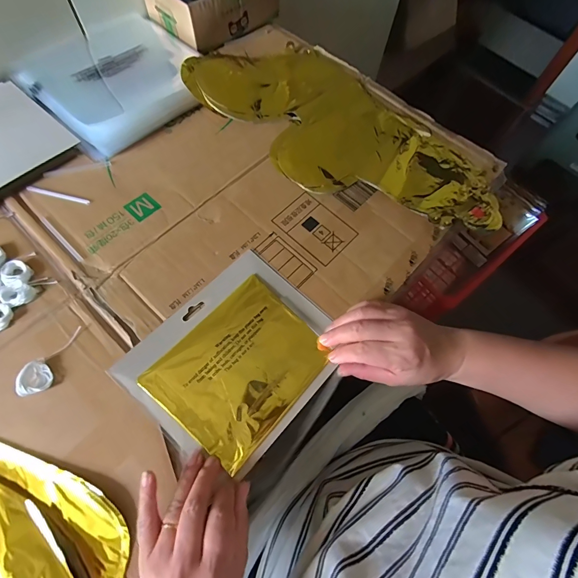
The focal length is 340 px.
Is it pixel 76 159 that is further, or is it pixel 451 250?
pixel 451 250

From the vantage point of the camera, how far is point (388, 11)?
1.21 metres

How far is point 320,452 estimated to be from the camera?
482 mm

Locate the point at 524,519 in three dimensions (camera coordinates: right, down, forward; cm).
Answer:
(14.8, 14.5, 21.4)

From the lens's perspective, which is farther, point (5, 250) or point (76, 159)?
point (76, 159)

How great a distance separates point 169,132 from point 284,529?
541 mm

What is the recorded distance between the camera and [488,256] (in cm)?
87.2

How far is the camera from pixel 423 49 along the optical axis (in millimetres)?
1369

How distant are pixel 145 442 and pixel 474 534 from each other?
0.890 ft

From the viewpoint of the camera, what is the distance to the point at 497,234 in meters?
0.84

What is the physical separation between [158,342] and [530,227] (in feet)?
2.84

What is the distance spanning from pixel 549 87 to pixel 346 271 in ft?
7.65

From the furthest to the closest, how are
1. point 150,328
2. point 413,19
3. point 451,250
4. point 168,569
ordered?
point 413,19 → point 451,250 → point 150,328 → point 168,569

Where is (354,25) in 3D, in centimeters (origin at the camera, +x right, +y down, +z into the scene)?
(24.8, -100.5, 129.9)

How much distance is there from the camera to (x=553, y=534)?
0.649 feet

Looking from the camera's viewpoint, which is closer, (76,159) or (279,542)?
(279,542)

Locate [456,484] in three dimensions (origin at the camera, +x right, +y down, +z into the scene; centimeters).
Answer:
(14.1, 16.4, 28.7)

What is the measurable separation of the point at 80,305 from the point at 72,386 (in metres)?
0.09

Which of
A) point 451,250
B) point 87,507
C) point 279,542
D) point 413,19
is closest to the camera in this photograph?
point 87,507

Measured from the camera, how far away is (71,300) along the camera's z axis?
1.215ft

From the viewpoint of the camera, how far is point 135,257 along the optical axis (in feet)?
1.29

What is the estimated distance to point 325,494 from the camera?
1.266 feet

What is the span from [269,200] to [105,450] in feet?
1.07
